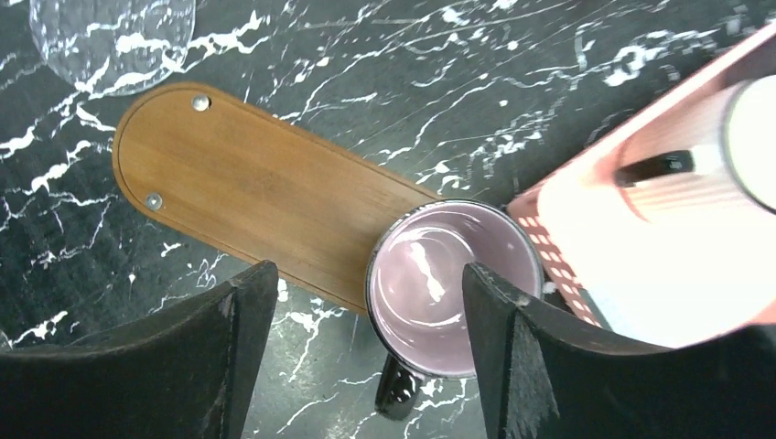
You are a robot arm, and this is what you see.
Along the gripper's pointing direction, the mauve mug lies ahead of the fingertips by 7.3 centimeters.
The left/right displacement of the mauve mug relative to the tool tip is 2.6 centimeters right.
